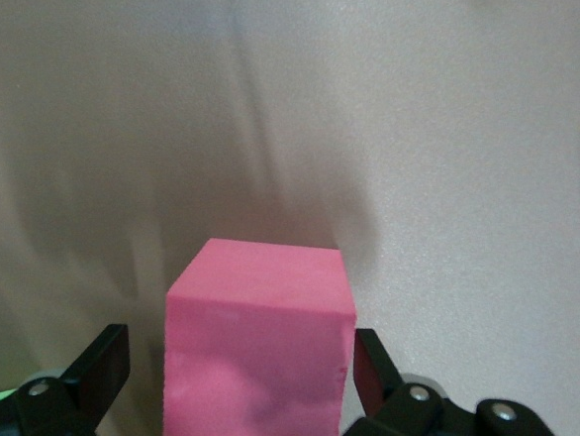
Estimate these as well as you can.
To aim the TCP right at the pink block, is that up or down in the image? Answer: up
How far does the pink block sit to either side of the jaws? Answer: 0.9 centimeters right
